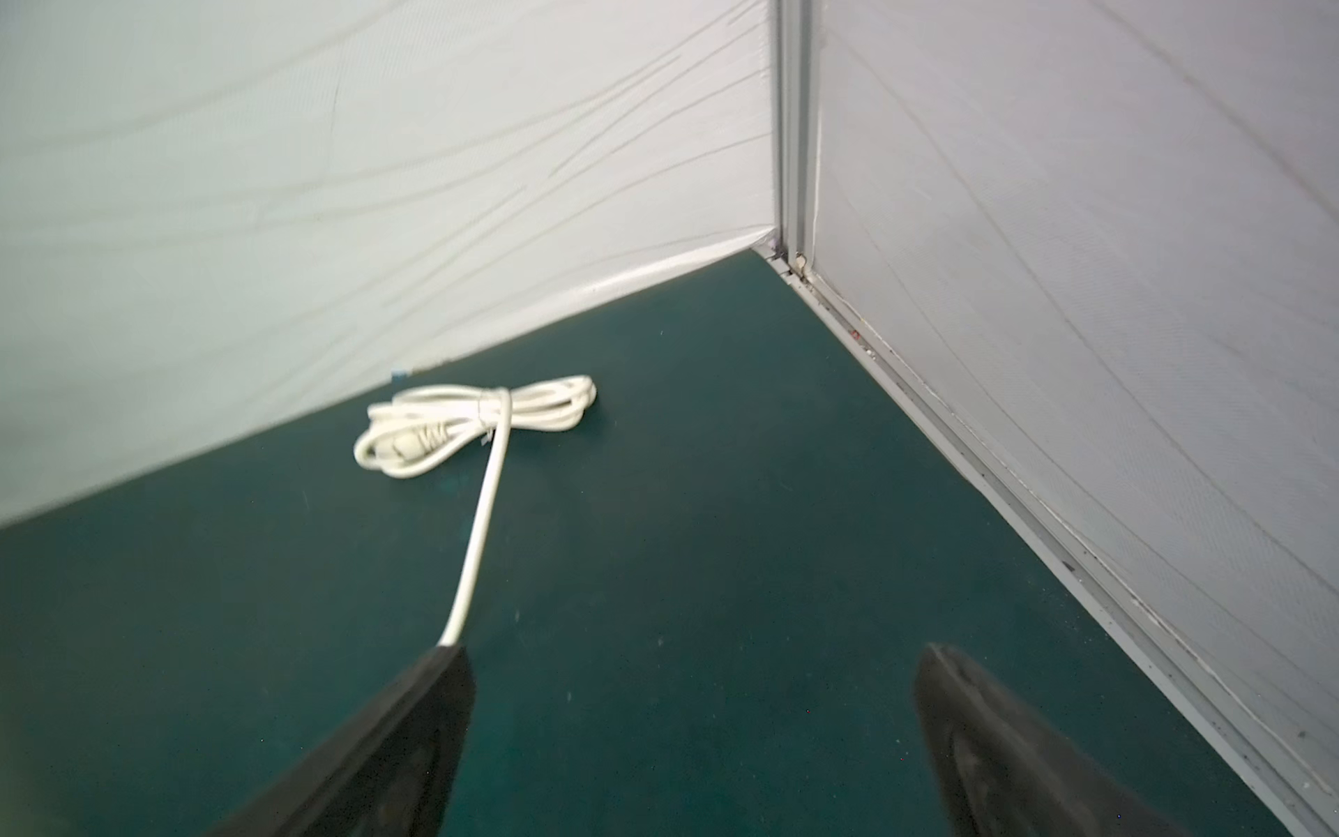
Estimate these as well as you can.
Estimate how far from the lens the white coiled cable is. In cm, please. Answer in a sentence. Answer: The range from the camera to the white coiled cable is 34.2 cm.
